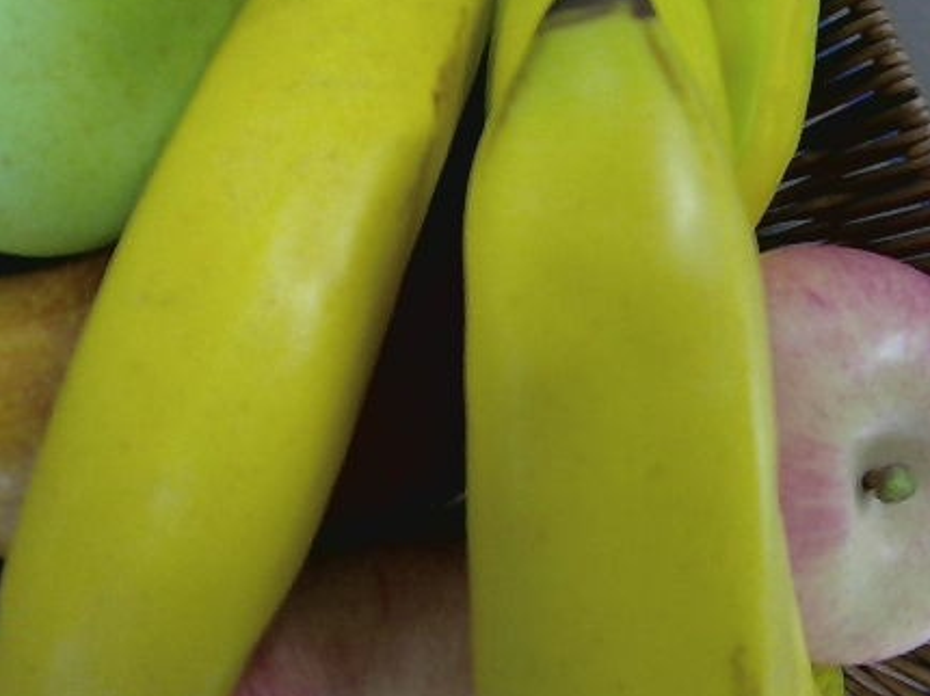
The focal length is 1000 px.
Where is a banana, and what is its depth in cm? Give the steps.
Position in the image: (202, 416)
Edges: (111, 261), (372, 360)
Size in pixels = sqrt((372 - 111)^2 + (360 - 261)^2) = 279 px
Actual size: about 3.8 cm
Distance = focal length * actual size / size in pixels = 1000 * 3.8 / 279 = 13.6 cm
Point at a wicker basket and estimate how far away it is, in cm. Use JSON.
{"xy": [870, 182], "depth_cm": 23.5}
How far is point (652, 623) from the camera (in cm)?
10.3
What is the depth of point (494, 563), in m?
0.11
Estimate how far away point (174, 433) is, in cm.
12.4
